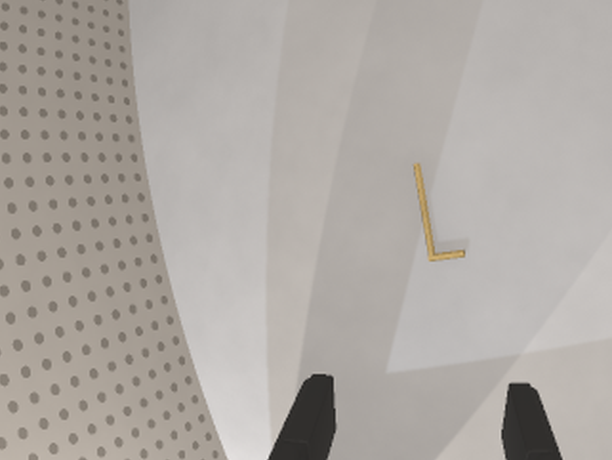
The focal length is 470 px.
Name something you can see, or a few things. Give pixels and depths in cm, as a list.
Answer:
- hex key (428, 224): 33.1 cm

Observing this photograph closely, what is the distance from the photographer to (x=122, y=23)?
2.519ft

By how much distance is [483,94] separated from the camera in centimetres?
30.7

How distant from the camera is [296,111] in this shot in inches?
15.17

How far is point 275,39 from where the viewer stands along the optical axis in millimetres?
392

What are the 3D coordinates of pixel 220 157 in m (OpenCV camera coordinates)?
(-0.080, -0.066, 0.431)

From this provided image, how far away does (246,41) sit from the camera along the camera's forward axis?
408 millimetres

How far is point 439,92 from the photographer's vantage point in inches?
12.71

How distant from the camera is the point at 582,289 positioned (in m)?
0.280

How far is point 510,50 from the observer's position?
0.964 ft

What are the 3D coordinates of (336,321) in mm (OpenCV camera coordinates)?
(24, 75, 382)
